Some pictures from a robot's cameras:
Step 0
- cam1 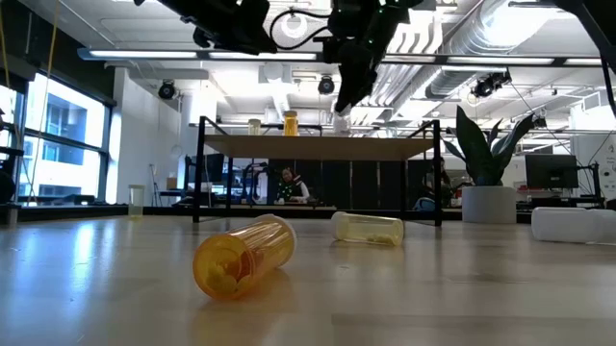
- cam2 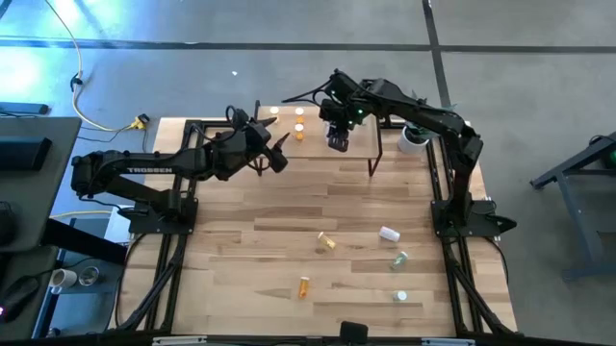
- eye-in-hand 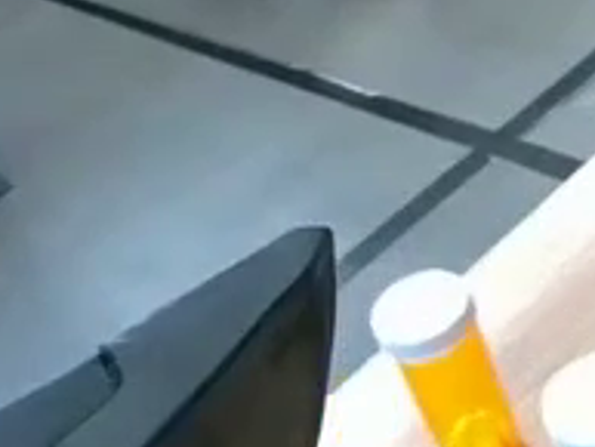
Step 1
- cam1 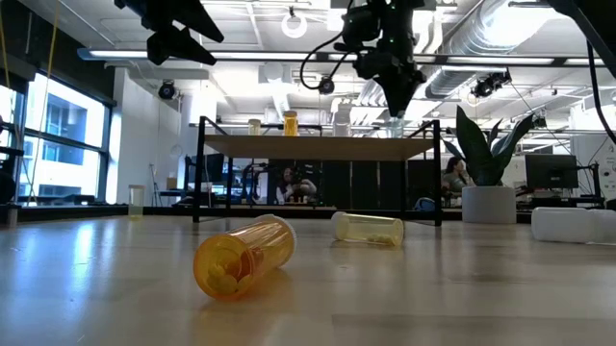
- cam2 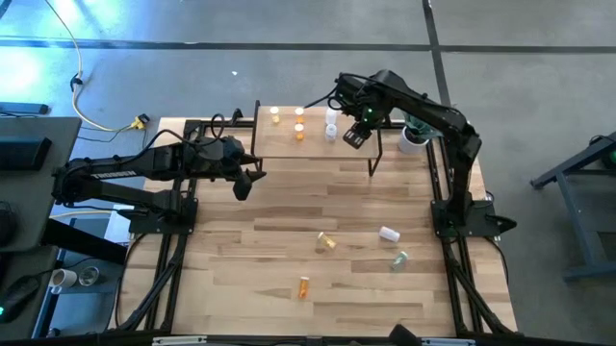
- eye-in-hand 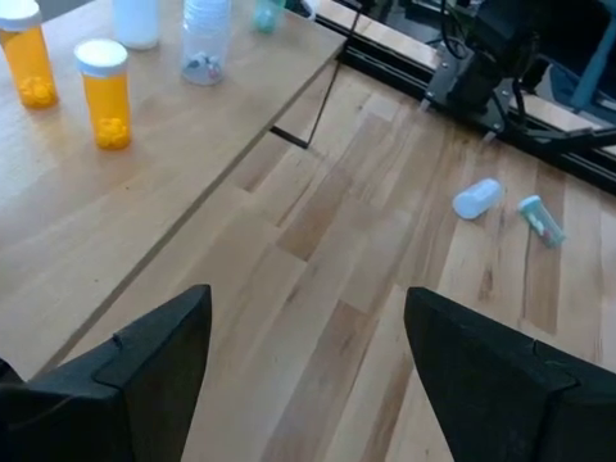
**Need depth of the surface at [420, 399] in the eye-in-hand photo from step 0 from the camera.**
27 cm

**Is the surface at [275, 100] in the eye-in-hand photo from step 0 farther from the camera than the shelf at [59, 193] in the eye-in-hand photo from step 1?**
yes

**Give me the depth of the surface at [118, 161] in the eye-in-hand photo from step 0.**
291 cm

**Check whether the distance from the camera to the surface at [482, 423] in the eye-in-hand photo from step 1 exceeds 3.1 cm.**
yes

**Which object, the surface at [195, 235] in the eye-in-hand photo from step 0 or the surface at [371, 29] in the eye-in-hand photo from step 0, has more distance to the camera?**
the surface at [371, 29] in the eye-in-hand photo from step 0

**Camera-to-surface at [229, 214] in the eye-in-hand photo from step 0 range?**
247 cm

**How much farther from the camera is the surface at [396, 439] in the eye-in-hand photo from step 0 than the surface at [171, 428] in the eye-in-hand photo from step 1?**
24 cm

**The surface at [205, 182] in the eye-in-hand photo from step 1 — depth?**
25 cm

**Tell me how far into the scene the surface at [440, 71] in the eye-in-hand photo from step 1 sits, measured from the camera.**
68 cm

